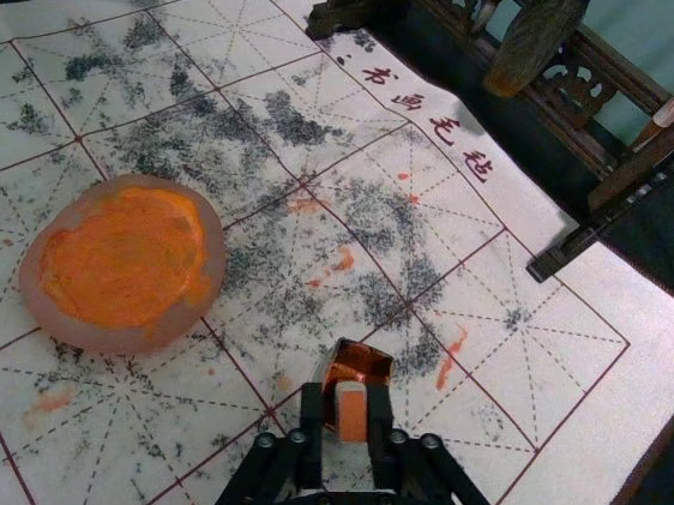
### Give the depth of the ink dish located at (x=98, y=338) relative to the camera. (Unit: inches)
8.4 inches.

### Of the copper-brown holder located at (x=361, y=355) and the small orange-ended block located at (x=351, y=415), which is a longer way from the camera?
The copper-brown holder.

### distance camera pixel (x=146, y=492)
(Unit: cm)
20.0 centimeters.

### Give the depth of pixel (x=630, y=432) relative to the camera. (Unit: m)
0.261 meters.

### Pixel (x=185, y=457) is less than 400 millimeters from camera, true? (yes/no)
Yes.

